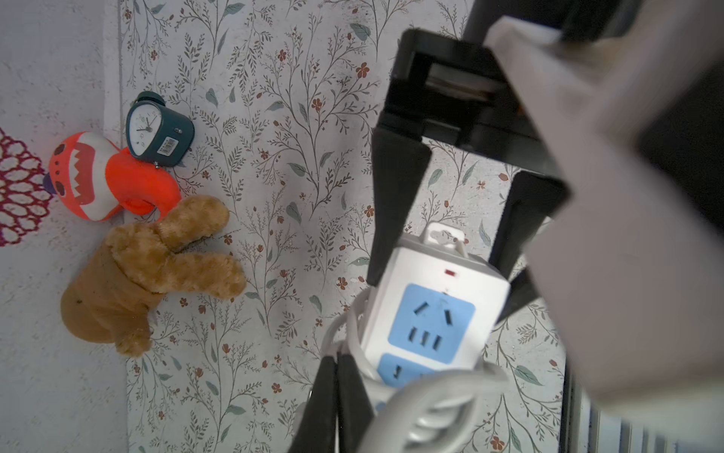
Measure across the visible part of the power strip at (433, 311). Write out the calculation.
Actual span ≈ 5.8 cm
Opposite edges: (378, 286), (487, 337)
Apparent span = √((487 - 378)² + (337 - 286)²) = 120 px
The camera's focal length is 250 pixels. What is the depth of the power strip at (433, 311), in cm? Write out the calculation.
Distance from the camera = focal length × actual span / apparent span = 250 × 5.8 / 120 = 12.1 cm
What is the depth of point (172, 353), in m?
0.46
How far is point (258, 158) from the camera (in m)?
0.39
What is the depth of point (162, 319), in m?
0.46
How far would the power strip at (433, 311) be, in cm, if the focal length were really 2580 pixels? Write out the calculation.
Distance from the camera = focal length × actual span / apparent span = 2580 × 5.8 / 120 = 124.7 cm
